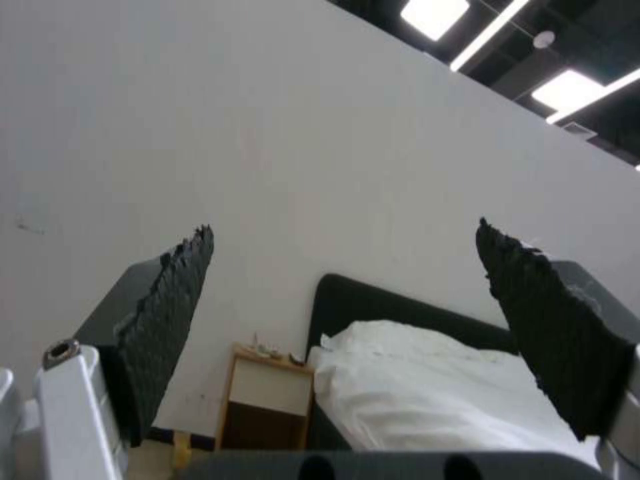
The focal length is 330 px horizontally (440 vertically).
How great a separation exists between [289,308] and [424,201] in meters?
0.981

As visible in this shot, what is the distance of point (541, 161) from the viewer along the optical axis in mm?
2347

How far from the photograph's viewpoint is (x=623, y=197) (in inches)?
100.67

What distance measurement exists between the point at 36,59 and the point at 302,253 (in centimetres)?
145.3

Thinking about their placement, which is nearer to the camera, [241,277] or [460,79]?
[241,277]

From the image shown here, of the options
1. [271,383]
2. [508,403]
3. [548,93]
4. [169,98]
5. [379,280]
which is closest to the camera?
[508,403]

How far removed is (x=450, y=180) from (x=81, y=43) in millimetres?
2129

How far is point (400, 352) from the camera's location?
1472 millimetres

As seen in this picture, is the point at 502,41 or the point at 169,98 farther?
the point at 502,41

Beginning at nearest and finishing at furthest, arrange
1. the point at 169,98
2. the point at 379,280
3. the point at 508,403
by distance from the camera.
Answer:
the point at 508,403 < the point at 169,98 < the point at 379,280

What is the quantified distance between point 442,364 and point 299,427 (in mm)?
679

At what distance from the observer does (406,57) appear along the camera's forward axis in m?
2.077

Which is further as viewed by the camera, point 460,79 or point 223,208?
point 460,79

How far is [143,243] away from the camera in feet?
5.290

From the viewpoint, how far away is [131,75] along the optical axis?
1633 mm

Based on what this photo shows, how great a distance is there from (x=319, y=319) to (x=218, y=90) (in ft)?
3.555

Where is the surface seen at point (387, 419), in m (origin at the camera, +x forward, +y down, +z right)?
(0.865, 0.358, 0.175)

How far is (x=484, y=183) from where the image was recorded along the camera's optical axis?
2188 millimetres

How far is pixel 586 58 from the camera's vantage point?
13.820 feet

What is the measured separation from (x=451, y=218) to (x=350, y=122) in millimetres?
805

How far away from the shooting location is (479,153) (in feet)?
7.203

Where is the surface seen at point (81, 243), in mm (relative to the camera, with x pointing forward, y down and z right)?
(1538, 8, -1152)

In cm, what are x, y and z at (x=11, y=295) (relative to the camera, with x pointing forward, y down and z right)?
(144.1, 18.4, -139.0)
